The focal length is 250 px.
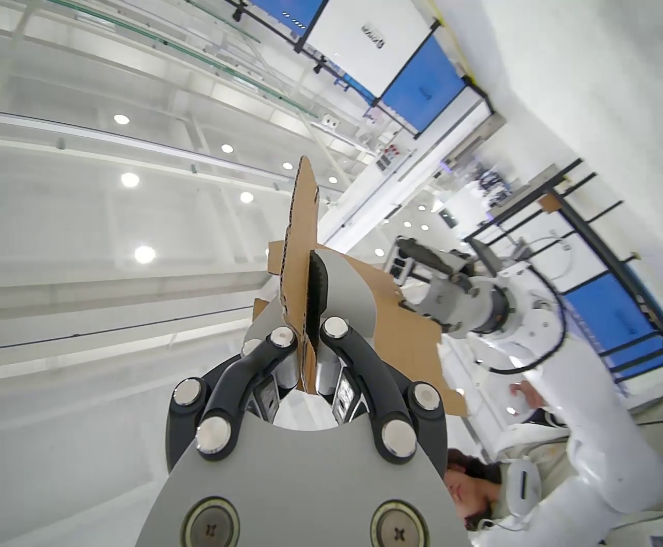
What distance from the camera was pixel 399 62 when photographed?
2.851 m

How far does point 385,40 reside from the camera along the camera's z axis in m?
2.608

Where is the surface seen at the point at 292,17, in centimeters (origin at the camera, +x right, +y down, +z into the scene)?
(-24.0, -237.7, 220.6)

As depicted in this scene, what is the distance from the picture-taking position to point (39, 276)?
3035mm

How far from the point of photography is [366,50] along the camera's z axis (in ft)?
8.719

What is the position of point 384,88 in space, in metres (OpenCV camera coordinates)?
(0.839, -2.314, 3.081)

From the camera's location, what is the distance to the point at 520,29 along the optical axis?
26.8 centimetres

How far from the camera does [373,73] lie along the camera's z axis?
114.03 inches

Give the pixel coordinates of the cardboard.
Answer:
[301, 249]

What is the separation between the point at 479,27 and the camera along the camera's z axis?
5.959 ft

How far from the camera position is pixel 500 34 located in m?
0.318
